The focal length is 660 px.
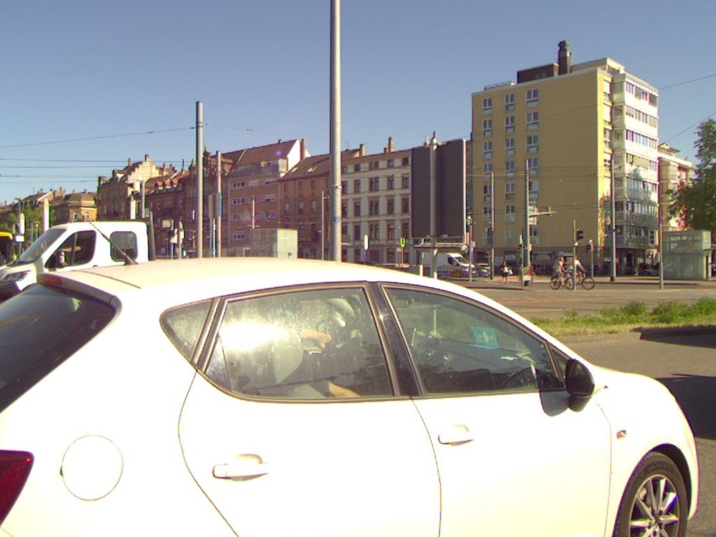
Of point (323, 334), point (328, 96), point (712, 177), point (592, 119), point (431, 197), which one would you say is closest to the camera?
point (323, 334)

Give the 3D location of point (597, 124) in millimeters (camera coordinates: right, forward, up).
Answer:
(27112, 81528, 16139)

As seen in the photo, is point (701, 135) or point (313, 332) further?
point (701, 135)

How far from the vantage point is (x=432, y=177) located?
1204 centimetres

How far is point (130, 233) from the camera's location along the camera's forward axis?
1375cm

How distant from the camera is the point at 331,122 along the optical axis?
34.1 feet

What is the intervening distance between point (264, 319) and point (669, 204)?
8635 cm

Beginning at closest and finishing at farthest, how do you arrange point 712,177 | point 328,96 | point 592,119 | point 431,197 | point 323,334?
point 323,334, point 328,96, point 431,197, point 712,177, point 592,119

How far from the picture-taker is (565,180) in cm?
8226

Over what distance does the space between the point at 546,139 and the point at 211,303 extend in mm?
85949

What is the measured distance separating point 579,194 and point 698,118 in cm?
1570

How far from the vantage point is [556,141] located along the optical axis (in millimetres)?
82856

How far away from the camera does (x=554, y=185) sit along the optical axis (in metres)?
83.1

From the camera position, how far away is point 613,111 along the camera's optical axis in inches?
3289

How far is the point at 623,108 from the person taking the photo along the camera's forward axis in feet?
276

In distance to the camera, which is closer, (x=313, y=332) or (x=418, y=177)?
(x=313, y=332)

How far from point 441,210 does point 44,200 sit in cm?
1752

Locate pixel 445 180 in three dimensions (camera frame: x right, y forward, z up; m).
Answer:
(1.46, 11.82, 1.48)

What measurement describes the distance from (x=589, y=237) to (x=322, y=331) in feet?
268

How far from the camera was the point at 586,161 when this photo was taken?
80890mm

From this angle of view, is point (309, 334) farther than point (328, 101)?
No

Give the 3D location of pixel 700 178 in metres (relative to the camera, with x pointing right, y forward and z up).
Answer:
(37.39, 80.46, 9.73)

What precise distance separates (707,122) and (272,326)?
90907 millimetres
